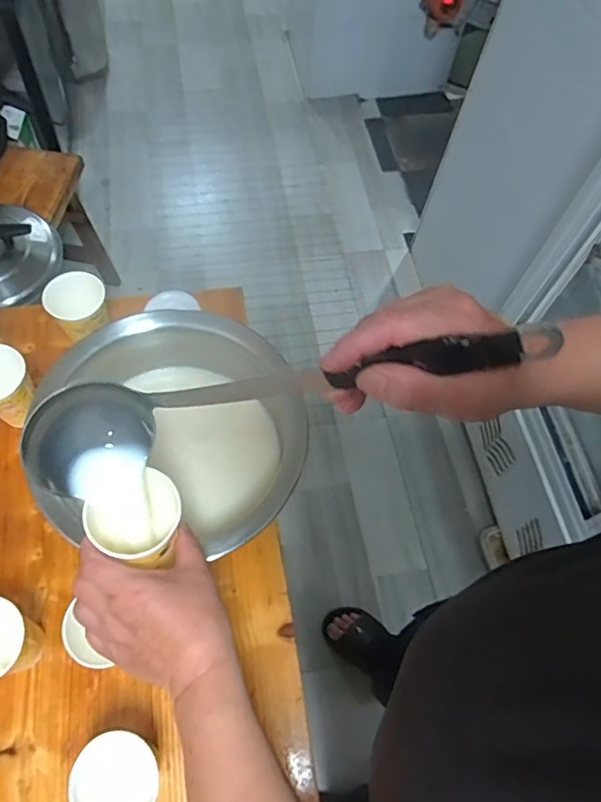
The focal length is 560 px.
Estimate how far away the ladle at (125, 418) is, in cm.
35.2
